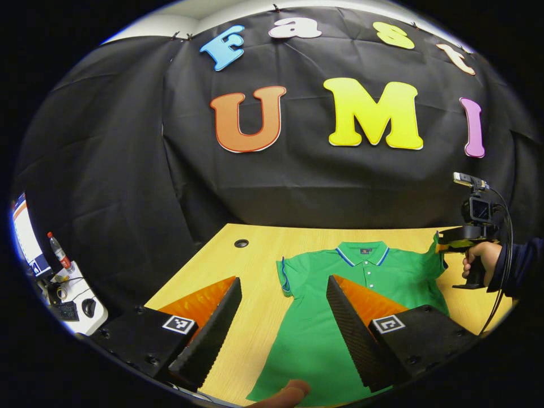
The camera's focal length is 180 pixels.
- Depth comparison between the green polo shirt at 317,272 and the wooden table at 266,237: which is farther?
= wooden table
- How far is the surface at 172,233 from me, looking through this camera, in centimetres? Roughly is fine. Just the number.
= 74
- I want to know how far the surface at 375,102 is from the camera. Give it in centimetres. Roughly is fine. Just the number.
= 45
